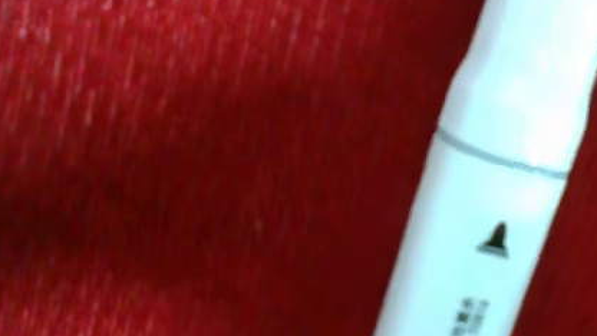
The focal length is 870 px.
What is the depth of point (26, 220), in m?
0.11
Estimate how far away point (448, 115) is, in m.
0.10
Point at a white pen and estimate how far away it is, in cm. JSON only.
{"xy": [513, 119], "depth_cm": 10.0}
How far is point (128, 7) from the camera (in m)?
0.11
